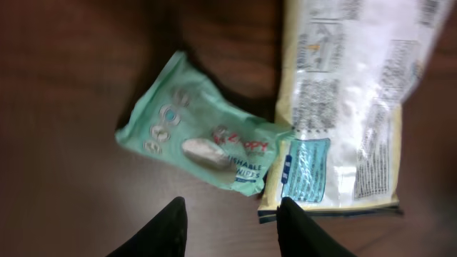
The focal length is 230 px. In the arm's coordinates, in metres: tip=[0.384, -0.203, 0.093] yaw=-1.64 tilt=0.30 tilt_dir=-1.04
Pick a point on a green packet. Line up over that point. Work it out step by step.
Green packet: pixel (188, 129)
Where the gripper would land: (204, 152)
Error right in the picture ≈ -0.010 m
Error up in the picture ≈ 0.014 m
Picture right, in the arm's axes = (cos(yaw), sin(yaw)) = (cos(-1.64), sin(-1.64)) = (-0.069, -0.998)
Picture up, in the arm's axes = (-sin(yaw), cos(yaw)) = (0.998, -0.069)
Move = error right × picture right + error up × picture up = -0.010 × (-0.069, -0.998) + 0.014 × (0.998, -0.069) = (0.015, 0.009) m
New position = tip + move = (0.384, -0.203) + (0.015, 0.009) = (0.399, -0.194) m
Distance to move = √(0.015² + 0.009²) = 0.017 m
Lined up before the move (within 0.02 m)? 0.017 < 0.02, so yes
